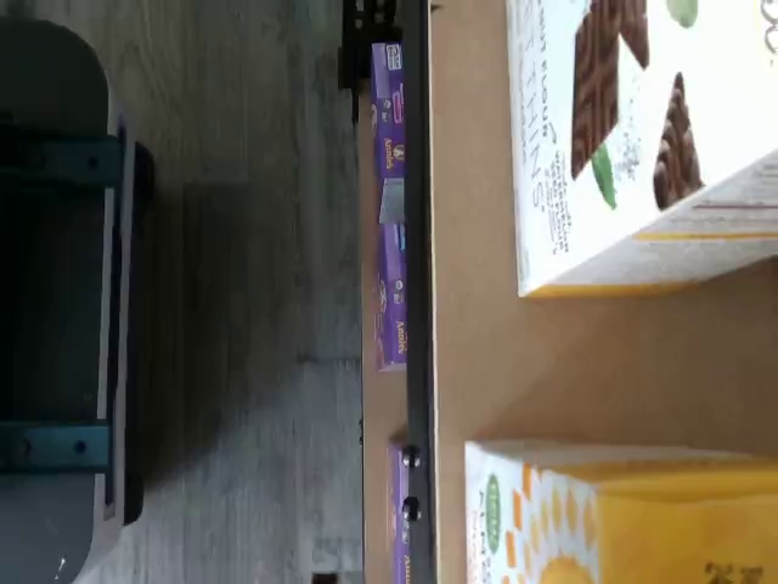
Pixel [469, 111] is 0 mm above the shelf.
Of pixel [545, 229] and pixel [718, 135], pixel [718, 135] is higher.
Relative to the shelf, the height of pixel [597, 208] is 82 mm.
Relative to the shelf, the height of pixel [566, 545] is 119 mm.
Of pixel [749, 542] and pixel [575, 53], pixel [575, 53] is lower.
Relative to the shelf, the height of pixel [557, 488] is 115 mm.
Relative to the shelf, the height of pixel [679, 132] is 124 mm.
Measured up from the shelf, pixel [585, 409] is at 0 mm.
